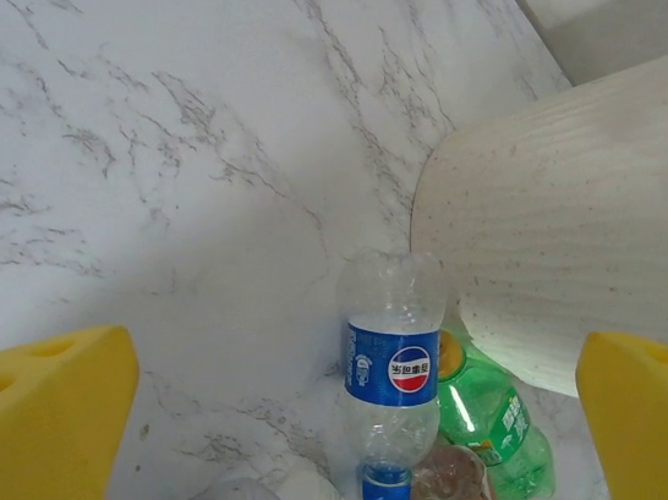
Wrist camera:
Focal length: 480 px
1. Please determine how far apart the blue cap at [382, 482] and the green bottle at [485, 417] are. Measure in millimetres. Just the number.
83
2. What depth does the camera see the blue label at [390, 368] at (millimetres)? Just the number.
271
3. Width across the blue label at [390, 368], please. Measure in millimetres. Just the number.
53
4. Please tell me the depth of the green bottle as seen from the camera. Measure in millimetres. Just the number.
322
